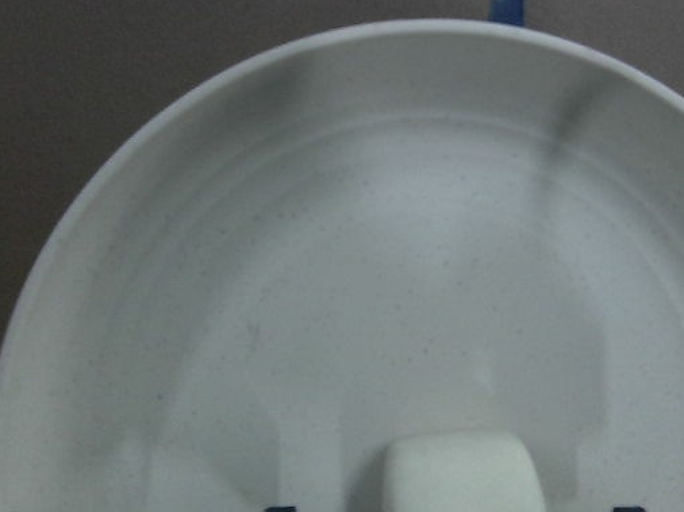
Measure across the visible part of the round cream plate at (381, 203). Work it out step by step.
True size ≈ 10.9 cm
Opposite edges: (412, 20), (412, 435)
Apparent size = 435 - 20 = 415 px
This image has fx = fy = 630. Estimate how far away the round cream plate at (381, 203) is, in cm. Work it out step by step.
Distance = focal length · true size / apparent size = 630 · 10.9 / 415 = 16.5 cm
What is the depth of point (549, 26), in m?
0.17
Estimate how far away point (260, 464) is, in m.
0.17
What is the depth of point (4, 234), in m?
0.17
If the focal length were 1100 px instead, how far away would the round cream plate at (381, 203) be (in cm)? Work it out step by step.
Distance = focal length · true size / apparent size = 1100 · 10.9 / 415 = 28.9 cm
